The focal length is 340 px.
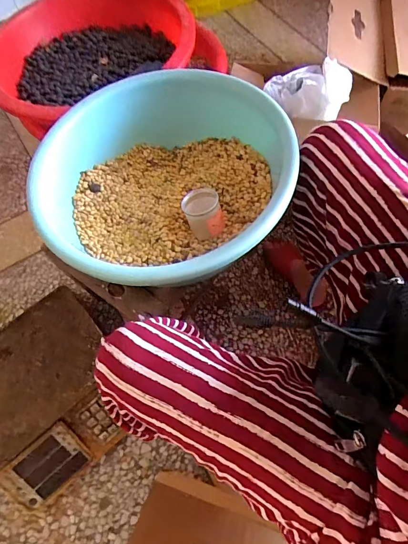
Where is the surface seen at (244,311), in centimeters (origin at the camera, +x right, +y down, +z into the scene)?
(10.4, 10.0, 86.5)

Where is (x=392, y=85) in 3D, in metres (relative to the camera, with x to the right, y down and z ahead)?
(0.472, -0.466, 0.847)

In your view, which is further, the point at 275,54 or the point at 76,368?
the point at 275,54

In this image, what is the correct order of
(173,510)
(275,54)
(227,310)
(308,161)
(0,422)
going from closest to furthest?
(308,161) → (173,510) → (0,422) → (227,310) → (275,54)

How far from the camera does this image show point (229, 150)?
60.5cm

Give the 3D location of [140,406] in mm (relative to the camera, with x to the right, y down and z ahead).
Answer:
(-62, 131, 331)

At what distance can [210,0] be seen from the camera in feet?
4.893

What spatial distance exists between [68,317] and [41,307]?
76mm

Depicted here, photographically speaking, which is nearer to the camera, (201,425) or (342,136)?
(201,425)

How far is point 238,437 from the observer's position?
323 mm

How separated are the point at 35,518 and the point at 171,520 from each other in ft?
1.143

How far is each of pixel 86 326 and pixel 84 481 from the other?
33.0 centimetres

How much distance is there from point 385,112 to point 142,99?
0.662 meters

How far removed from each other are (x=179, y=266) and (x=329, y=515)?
287 millimetres

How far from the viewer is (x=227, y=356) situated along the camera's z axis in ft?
1.249

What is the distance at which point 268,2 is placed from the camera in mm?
1561

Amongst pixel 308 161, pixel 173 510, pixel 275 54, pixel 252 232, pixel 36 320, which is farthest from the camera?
pixel 275 54

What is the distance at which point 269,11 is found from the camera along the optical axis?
1.559 metres

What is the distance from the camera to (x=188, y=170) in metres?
0.637

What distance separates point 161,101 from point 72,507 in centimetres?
82.8

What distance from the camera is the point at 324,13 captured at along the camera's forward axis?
4.723ft

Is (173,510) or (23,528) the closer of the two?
(173,510)

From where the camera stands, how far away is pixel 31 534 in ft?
2.285
